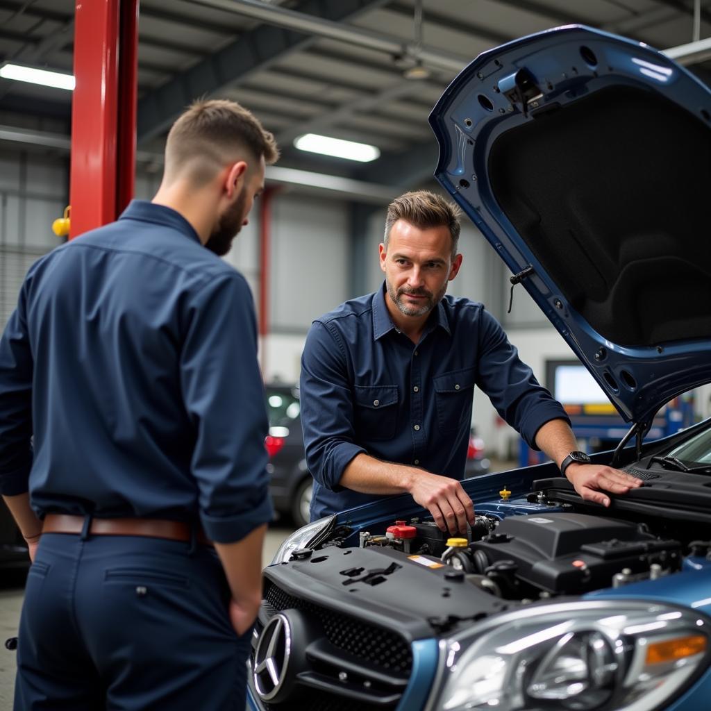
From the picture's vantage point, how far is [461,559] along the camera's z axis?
6.23ft

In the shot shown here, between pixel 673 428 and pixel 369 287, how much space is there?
21.8ft

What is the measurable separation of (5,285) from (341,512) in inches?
368

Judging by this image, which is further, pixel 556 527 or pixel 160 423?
pixel 556 527

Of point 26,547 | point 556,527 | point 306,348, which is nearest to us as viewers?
point 556,527

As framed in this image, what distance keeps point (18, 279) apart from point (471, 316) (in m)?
9.27

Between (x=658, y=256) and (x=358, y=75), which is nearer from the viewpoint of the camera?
(x=658, y=256)

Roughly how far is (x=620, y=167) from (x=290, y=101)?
9367 millimetres

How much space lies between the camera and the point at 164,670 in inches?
53.7

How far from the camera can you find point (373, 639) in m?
1.66

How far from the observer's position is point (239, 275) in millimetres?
1407

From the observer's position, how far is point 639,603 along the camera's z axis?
1481 mm

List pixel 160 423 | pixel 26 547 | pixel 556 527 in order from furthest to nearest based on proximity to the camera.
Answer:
pixel 26 547
pixel 556 527
pixel 160 423

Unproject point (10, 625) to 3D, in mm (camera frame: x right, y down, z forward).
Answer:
(-1680, 1312, 4043)

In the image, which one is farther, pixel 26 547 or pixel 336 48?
pixel 336 48

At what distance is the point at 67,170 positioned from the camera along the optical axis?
11.1 meters

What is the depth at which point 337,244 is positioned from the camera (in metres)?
13.6

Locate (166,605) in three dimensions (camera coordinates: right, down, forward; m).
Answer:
(-0.31, 0.41, 1.36)

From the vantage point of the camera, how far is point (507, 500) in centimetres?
246

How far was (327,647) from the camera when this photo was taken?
5.74 ft

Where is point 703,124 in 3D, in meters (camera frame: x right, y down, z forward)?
(0.70, -0.46, 1.67)

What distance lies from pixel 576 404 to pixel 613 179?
6.60 metres

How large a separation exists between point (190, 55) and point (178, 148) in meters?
8.52
